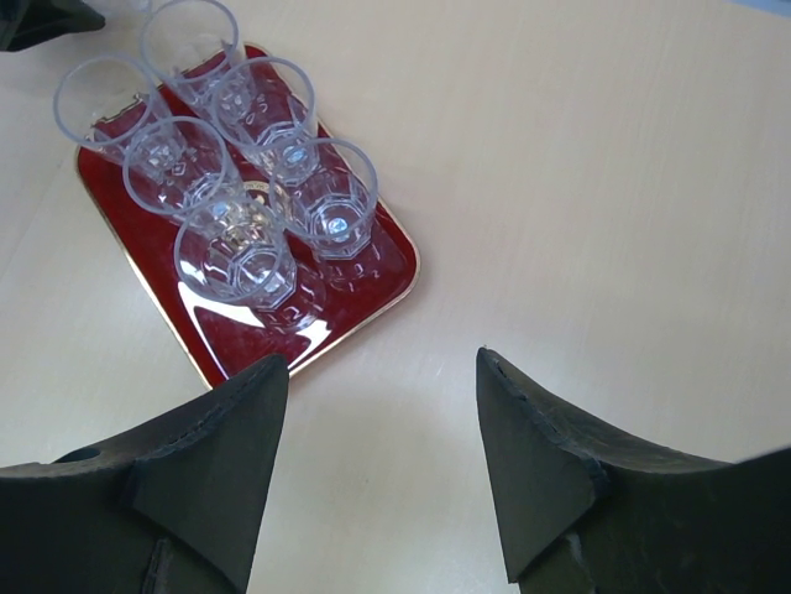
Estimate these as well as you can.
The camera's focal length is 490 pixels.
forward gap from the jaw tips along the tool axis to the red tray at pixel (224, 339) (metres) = 0.114
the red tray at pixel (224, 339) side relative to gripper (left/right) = left
